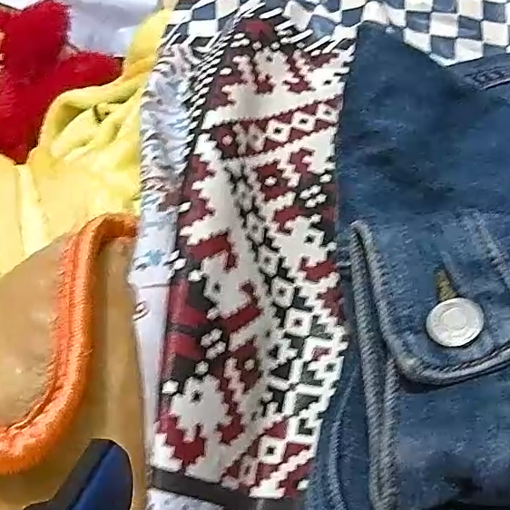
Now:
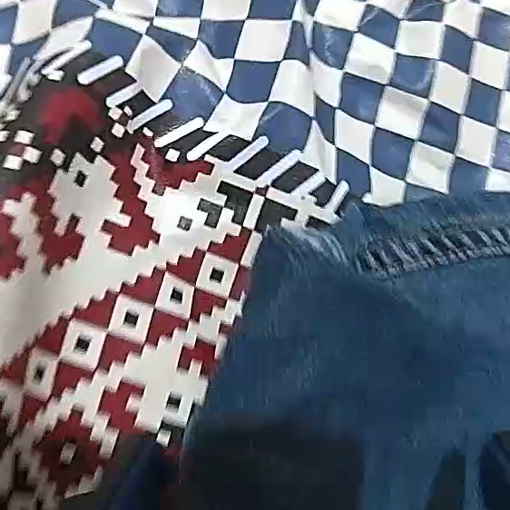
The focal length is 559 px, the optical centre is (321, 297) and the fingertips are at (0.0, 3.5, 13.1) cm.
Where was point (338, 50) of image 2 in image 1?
out of view
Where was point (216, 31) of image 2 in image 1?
[327, 0]
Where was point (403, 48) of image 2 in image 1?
out of view
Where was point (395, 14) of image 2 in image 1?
out of view
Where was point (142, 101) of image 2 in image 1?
[295, 29]
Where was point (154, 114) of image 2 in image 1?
[302, 37]
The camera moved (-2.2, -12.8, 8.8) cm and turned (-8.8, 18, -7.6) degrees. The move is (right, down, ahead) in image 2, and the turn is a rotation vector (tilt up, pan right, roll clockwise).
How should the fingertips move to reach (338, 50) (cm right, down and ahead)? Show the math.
In image 1: out of view, so can't triangulate
Depth by eye ≈ 16.9 cm
Right of the camera ≈ 0.6 cm
Down from the camera ≈ -8.0 cm
Offset = (right, down, depth) - fingertips = (0.6, -8.0, 16.9) - (0.0, 3.5, 13.1) = (0.6, -11.5, 3.8) cm
Between the fingers? no
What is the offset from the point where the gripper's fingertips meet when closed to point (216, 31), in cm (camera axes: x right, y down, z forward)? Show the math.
In image 1: (327, 0)
Lens distortion: too large to triangulate
Depth by eye ≈ 15.2 cm
Right of the camera ≈ -3.2 cm
Down from the camera ≈ -8.0 cm
Offset = (right, down, depth) - fingertips = (-3.2, -8.0, 15.2) - (0.0, 3.5, 13.1) = (-3.2, -11.5, 2.1) cm
Between the fingers? no
